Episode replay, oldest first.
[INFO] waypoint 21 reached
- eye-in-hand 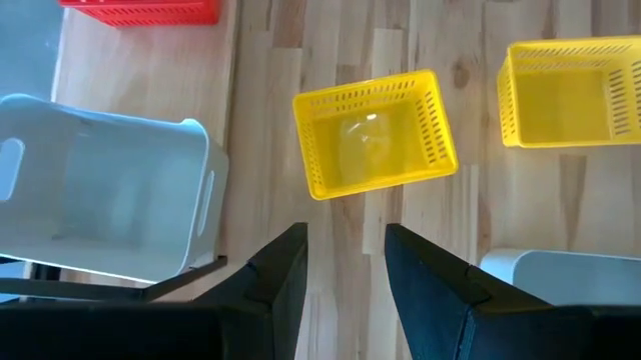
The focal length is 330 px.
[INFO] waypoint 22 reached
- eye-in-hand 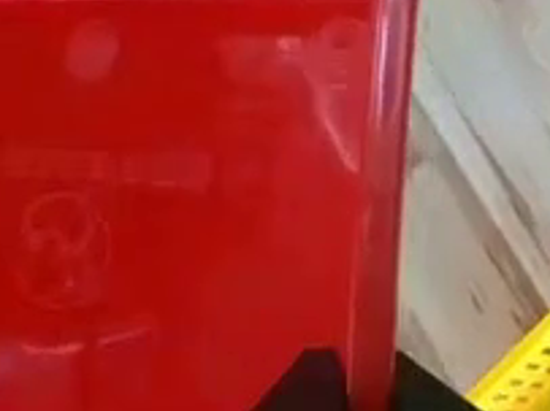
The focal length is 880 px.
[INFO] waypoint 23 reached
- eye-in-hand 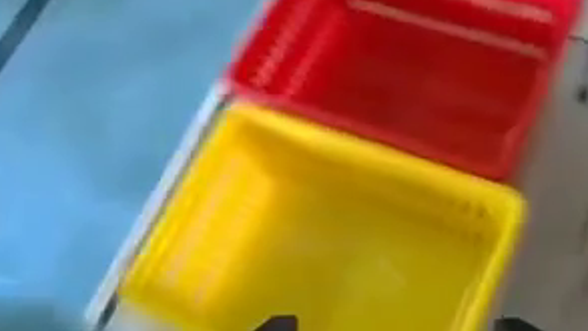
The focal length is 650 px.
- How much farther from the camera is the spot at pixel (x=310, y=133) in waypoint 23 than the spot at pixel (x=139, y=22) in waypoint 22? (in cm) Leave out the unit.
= 13.7
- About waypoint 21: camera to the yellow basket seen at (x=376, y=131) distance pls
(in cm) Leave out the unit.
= 38.5
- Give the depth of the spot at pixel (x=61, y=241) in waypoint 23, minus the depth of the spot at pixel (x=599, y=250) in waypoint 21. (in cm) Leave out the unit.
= 97.7
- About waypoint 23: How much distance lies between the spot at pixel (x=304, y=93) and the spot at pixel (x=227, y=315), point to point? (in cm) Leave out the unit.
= 14.0
